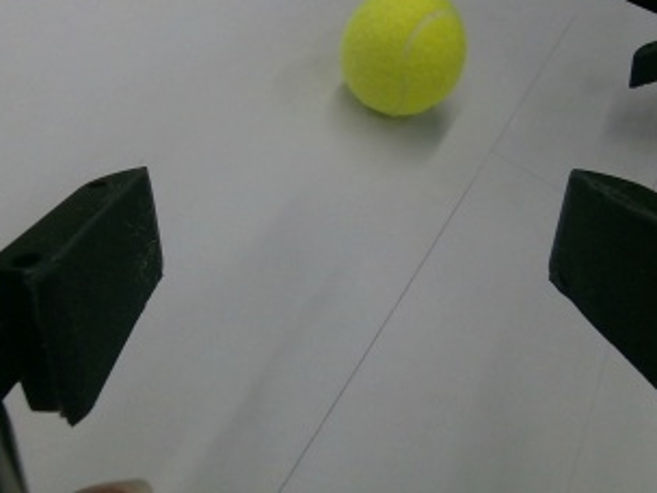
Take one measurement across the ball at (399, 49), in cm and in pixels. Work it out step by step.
Actual size ≈ 6.2 cm
Edge pixels: (342, 49), (465, 49)
Size in the image = 465 - 342 = 123 px
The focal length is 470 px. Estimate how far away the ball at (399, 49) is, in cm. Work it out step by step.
Distance = focal length · actual size / size in the image = 470 · 6.2 / 123 = 23.7 cm
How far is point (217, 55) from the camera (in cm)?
27.9
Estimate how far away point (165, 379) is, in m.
0.176
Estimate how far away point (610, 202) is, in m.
0.082
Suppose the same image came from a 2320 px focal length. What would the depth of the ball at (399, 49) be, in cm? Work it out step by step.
Distance = focal length · actual size / size in the image = 2320 · 6.2 / 123 = 116.9 cm
